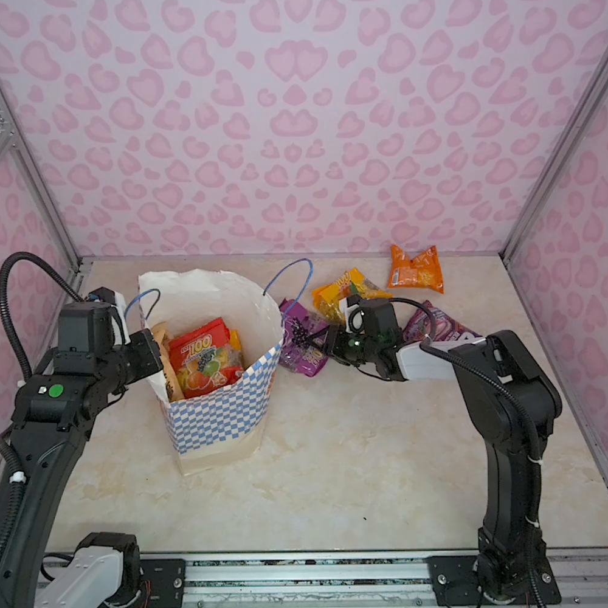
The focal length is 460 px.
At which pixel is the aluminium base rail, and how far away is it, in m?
(230, 587), 0.756 m
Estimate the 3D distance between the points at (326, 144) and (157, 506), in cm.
82.0
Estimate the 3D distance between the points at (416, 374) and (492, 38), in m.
0.652
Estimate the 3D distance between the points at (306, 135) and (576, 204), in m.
0.622
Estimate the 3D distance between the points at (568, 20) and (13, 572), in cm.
116.2
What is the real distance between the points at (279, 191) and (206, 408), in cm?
59.0
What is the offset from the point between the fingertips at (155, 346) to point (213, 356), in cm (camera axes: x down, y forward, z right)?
3.0, 9.3, 8.5
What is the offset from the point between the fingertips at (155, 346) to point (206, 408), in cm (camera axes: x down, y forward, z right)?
9.4, -4.0, 9.0
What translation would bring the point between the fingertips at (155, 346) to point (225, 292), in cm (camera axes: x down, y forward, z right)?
-9.2, 11.5, 10.7
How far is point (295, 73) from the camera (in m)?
0.906
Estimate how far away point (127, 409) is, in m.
0.957
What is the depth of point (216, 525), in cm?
81.1
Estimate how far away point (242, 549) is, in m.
0.786
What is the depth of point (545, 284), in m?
1.134
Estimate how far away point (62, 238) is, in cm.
117.1
